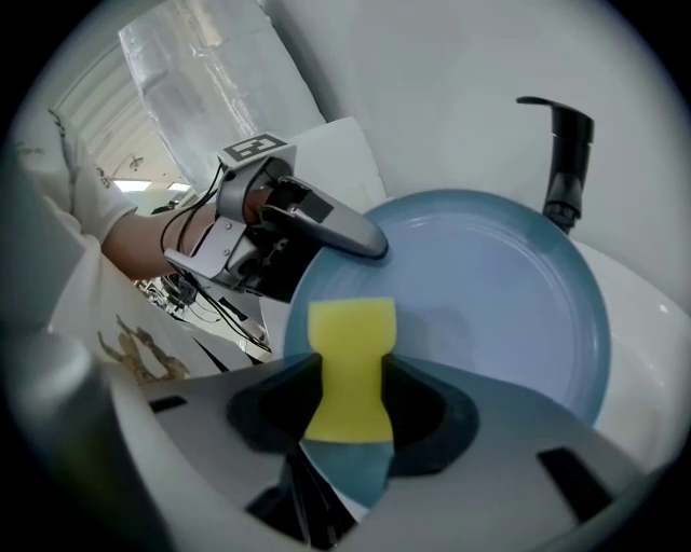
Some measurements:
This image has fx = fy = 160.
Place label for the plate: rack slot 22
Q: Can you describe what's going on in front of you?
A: My gripper is holding a yellow sponge over a round blue plate at a white sink with a black faucet. Another gripper, worn or held by a person in a white shirt, is at the plate's edge. The wall behind is pale, with a shiny silvery covering on part of the scene.
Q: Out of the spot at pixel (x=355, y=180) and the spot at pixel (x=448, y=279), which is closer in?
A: the spot at pixel (x=448, y=279)
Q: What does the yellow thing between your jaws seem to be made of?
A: It seems to be made of soft sponge foam.
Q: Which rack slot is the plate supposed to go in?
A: Rack slot 22
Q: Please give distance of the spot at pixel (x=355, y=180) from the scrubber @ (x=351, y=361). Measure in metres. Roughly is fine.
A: 0.40 meters
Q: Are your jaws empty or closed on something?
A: Closed on something
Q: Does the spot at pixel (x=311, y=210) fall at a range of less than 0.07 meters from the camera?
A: no
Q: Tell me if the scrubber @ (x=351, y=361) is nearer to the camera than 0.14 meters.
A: yes
